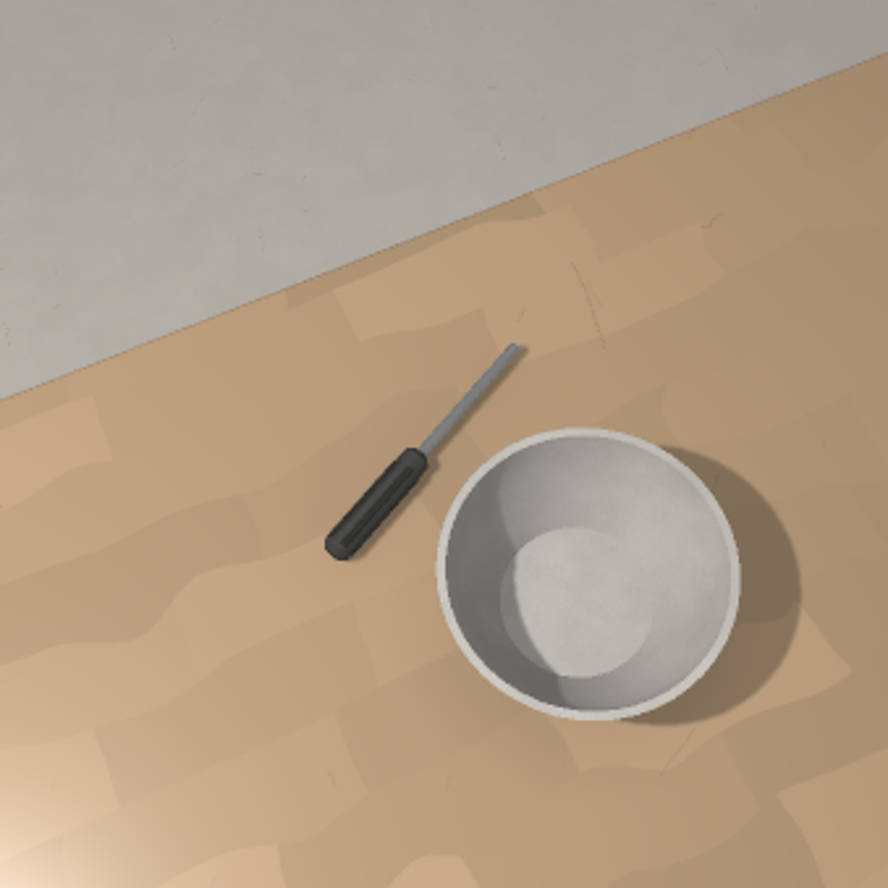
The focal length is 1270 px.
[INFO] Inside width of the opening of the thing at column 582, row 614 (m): 0.12
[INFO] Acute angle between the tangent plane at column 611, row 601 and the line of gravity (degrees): 90
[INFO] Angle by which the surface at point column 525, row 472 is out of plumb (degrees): 21
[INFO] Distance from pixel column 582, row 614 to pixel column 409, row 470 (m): 0.10
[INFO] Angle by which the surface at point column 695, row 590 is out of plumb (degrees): 27
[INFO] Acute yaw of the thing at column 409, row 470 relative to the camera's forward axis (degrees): 40
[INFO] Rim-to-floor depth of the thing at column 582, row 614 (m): 0.05
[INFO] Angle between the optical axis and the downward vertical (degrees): 22
